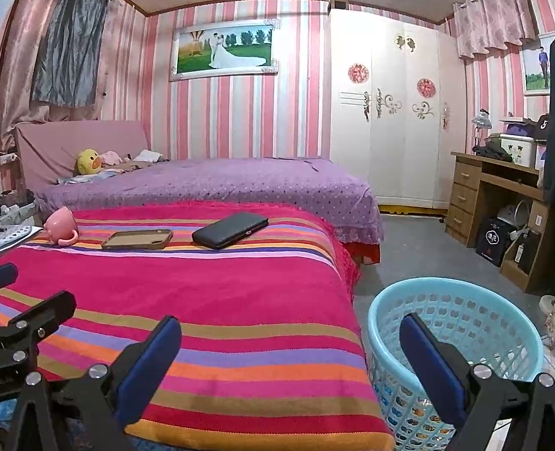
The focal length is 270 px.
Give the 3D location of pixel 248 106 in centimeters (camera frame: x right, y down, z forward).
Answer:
(-34.4, -139.8, 290.9)

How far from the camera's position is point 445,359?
0.227 ft

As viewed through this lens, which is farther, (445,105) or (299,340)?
(445,105)

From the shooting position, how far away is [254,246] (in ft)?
1.514

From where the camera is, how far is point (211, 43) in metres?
2.638

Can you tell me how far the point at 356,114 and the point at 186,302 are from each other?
2486 mm

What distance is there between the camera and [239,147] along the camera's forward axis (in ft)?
10.048

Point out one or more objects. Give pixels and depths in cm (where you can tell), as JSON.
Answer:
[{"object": "basket", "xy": [457, 339]}, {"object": "wooden desk", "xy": [492, 200], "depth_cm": 159.3}, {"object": "white wardrobe", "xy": [392, 118], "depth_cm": 231.6}, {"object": "purple-covered bed", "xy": [219, 187], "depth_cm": 122.8}]

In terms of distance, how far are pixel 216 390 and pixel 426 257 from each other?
1.759 m

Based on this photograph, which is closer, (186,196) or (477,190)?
(186,196)

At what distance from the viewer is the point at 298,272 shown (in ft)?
1.222

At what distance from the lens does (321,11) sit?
8.063ft

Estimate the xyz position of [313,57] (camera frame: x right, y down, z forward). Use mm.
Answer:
(399, -1989, 2684)

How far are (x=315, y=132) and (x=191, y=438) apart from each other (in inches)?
123.64

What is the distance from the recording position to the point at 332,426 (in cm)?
15.7

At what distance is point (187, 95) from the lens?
112.68 inches

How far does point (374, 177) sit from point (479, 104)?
150.3cm

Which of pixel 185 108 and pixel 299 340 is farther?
pixel 185 108
